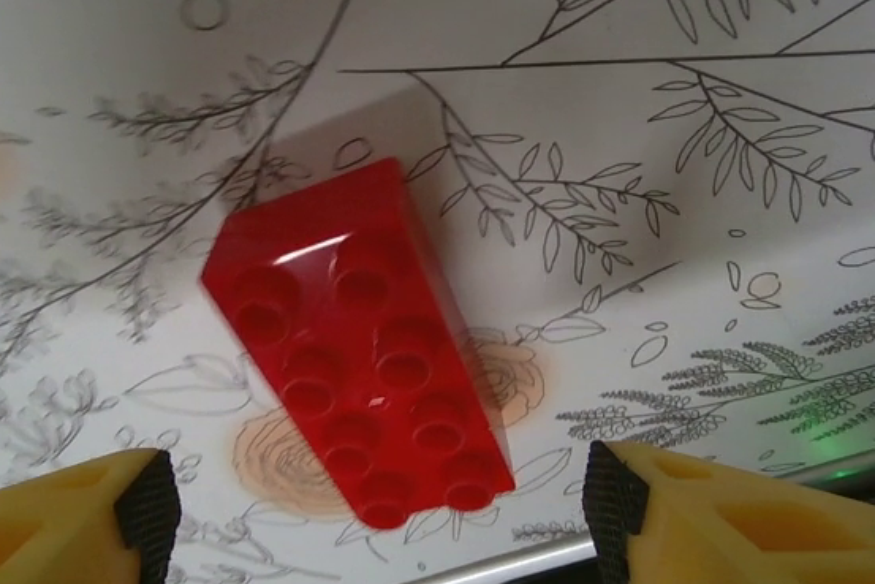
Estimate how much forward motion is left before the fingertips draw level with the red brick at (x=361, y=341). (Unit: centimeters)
0.9 centimeters
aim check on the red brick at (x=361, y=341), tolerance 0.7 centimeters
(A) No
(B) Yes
(A)
